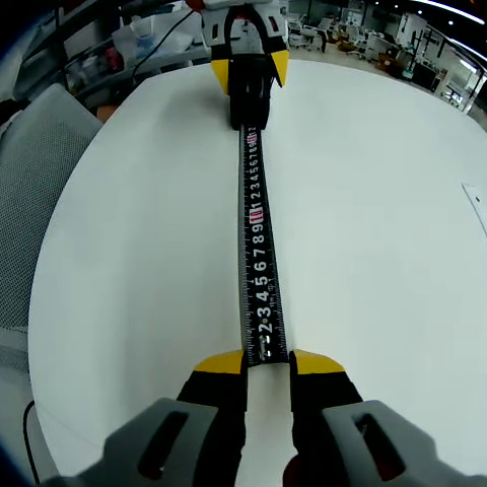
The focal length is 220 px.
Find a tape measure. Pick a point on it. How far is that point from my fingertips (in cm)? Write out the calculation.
Where the fingertips would meet: at (278, 349), depth ≈ 12.5 cm
Tape measure: at (264, 332), depth ≈ 12.1 cm
Forward = object depth − fingertip depth = 12.1 − 12.5 = -0.4 cm
Right of the fingertips ≈ -0.9 cm
Down from the fingertips ≈ -1.4 cm
Total distance = √(forward² + right² + down²) = √((-0.4)² + (-0.9)² + (-1.4)²) = 1.7 cm
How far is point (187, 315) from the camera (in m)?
0.135
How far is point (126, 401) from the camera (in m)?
0.101
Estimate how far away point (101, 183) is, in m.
0.184
